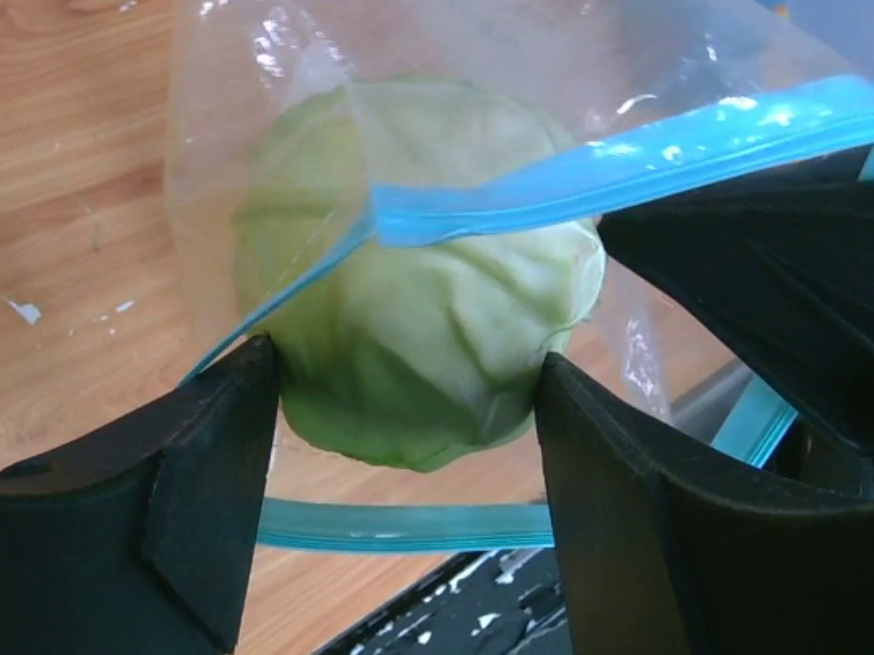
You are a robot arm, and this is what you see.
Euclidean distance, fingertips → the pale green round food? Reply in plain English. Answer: Distance from the fingertips to the pale green round food: 2.3 centimetres.
